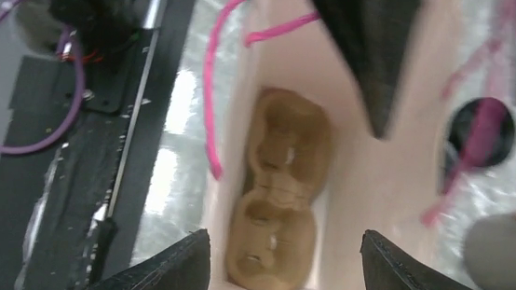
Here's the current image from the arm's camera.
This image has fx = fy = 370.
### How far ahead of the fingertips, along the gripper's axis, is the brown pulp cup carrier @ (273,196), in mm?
178mm.

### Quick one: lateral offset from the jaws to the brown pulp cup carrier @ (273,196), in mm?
24mm to the left.

